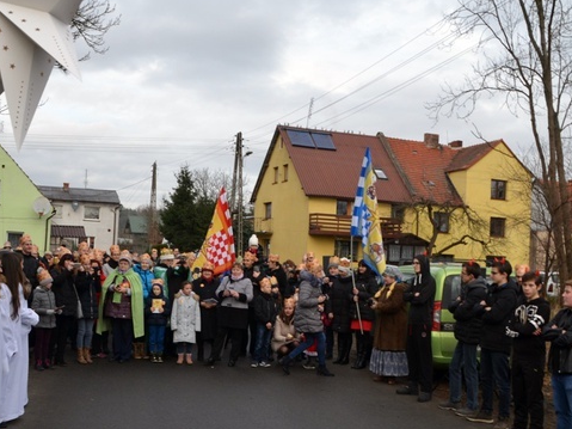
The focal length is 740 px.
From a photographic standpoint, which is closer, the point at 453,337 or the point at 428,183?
the point at 453,337

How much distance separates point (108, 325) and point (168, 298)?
1.27 meters

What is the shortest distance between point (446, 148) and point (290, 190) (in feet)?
42.3

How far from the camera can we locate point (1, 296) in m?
7.22

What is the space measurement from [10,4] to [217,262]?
980 centimetres

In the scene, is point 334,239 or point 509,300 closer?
point 509,300

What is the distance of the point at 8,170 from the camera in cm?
4792

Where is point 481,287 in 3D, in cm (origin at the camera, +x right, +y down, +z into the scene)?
(261, 97, 982)

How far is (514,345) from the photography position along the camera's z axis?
8558 mm

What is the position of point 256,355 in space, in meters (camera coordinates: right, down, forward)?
(-0.57, 2.68, 13.96)

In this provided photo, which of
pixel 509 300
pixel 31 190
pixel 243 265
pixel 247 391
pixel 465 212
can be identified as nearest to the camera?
pixel 509 300

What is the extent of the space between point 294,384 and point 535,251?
34.3 meters

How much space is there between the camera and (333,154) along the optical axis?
166 ft

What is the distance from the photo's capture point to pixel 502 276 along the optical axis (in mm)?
9319

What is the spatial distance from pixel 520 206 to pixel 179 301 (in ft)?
136

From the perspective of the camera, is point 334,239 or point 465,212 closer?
point 465,212

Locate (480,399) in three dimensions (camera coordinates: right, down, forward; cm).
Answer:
(288, 274, 1086)

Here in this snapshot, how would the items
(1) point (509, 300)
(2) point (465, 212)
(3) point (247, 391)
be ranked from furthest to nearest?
(2) point (465, 212) > (3) point (247, 391) > (1) point (509, 300)

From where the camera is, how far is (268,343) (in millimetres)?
13956

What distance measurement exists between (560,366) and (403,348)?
470 cm

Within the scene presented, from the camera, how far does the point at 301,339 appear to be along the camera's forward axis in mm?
13355

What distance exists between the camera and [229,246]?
14.9m

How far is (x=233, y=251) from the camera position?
49.9ft
